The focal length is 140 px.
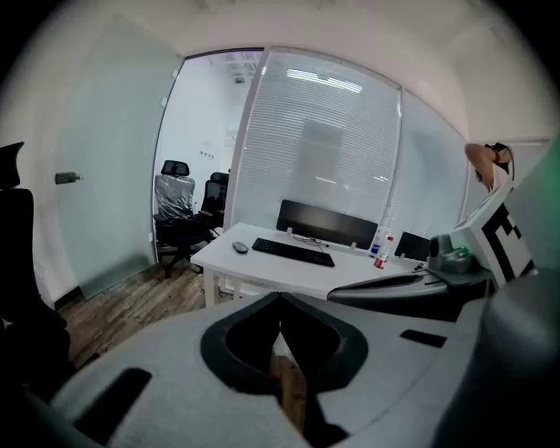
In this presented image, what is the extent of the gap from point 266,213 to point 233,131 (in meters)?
2.777

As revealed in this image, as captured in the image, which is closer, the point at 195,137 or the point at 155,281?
the point at 155,281

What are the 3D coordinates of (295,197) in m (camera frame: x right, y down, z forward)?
(0.120, -0.199, 1.022)

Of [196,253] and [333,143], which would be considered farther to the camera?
[333,143]

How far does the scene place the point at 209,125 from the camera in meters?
2.079

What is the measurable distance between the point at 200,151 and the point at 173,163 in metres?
0.982

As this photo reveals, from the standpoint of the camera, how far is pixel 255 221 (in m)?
1.075

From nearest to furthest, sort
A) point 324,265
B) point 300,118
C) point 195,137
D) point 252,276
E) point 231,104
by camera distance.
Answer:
point 252,276, point 324,265, point 300,118, point 195,137, point 231,104

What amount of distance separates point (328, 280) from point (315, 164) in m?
0.806

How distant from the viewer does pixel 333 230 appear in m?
1.016

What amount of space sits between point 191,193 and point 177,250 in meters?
0.723

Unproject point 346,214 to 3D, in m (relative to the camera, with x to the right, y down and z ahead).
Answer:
(0.507, -0.071, 0.985)

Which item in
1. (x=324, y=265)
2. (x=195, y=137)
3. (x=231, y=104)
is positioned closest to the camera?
(x=324, y=265)

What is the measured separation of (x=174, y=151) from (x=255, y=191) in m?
1.563

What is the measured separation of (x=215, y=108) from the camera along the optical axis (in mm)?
2014

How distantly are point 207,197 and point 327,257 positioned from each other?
2121mm

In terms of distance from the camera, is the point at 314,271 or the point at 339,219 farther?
the point at 339,219

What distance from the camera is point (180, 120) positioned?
139.9 centimetres

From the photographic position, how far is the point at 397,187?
937mm

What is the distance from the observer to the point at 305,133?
91.9cm

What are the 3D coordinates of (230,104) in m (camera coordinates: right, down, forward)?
(-1.106, -2.695, 2.442)

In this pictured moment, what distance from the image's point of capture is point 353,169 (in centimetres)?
95.1

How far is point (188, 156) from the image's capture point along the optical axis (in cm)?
183.9
